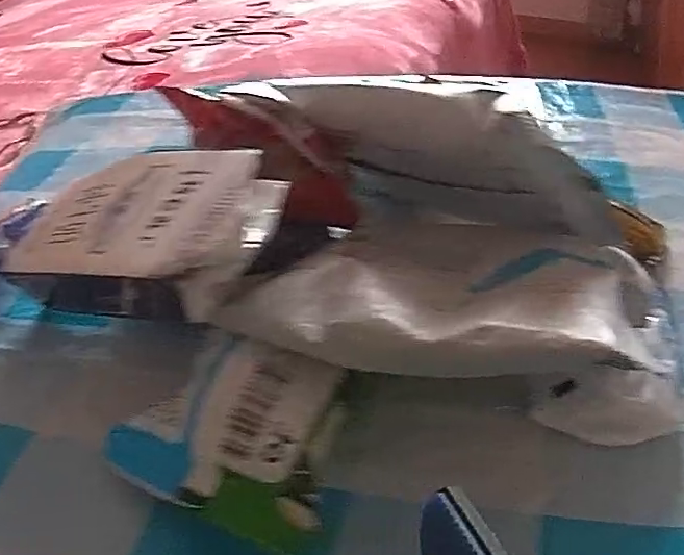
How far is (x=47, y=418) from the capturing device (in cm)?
21.0

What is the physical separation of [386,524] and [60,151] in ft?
1.132

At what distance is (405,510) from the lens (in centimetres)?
17.7

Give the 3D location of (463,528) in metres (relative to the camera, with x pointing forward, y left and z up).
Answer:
(0.099, -0.021, -0.040)

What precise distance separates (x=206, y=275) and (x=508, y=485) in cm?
10.8

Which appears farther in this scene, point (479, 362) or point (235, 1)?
point (235, 1)

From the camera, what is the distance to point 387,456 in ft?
0.631

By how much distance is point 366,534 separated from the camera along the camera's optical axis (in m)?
0.171

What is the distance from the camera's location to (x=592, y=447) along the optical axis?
19.0cm

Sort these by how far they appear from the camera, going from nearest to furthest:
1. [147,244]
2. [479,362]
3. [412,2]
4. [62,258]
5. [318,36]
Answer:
[479,362]
[147,244]
[62,258]
[318,36]
[412,2]

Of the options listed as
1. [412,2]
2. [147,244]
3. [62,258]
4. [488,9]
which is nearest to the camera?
[147,244]

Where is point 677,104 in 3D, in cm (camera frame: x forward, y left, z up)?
(39.6, -24.2, 12.1)

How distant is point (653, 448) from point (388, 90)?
14.3 centimetres

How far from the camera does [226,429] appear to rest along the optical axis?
6.40 inches

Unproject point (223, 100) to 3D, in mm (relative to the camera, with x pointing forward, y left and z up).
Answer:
(218, 40, 63)

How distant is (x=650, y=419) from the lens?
7.14 inches

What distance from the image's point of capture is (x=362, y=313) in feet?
0.540

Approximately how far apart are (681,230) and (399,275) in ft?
0.599

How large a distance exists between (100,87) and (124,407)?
67.6 cm

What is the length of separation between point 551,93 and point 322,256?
0.293 m

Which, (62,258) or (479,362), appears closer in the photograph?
(479,362)

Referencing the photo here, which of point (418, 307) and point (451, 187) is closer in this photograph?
point (418, 307)

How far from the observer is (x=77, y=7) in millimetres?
1324
